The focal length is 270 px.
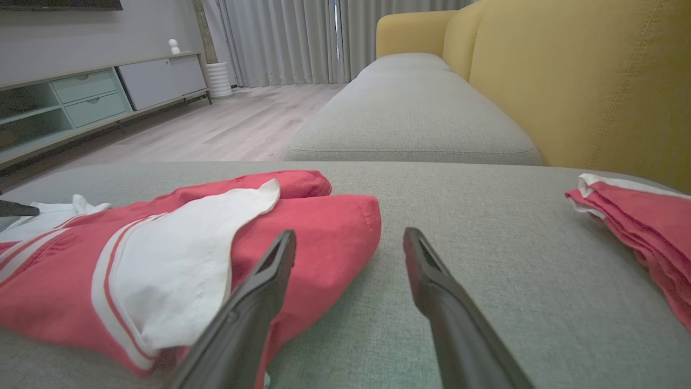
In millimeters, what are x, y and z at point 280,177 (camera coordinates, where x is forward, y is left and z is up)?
(228, 56, 33)

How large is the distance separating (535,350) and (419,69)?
1.49 metres

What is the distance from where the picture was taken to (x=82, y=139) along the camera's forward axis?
6.282 ft

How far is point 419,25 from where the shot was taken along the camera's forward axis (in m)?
2.23

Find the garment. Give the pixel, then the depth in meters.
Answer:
(303, 232), 0.169 meters

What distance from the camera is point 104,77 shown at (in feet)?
5.74

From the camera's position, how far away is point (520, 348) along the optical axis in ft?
0.49

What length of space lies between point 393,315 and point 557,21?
0.72m

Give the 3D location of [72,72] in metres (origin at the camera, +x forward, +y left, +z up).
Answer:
(1.545, 1.692, 0.886)

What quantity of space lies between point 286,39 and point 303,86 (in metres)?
0.58

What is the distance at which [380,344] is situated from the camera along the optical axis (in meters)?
0.16

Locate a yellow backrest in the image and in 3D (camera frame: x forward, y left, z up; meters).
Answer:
[566,81], at (0.492, -0.423, 0.258)

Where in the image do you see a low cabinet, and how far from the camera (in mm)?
[81, 97], 1626 mm

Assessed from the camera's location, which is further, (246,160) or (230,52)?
(230,52)

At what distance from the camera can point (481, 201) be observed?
0.894 ft

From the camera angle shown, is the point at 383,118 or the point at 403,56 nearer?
the point at 383,118

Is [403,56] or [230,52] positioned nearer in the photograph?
[403,56]

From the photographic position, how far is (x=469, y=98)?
765 millimetres

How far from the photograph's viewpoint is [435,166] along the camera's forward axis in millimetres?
374

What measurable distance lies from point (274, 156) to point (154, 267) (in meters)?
1.38
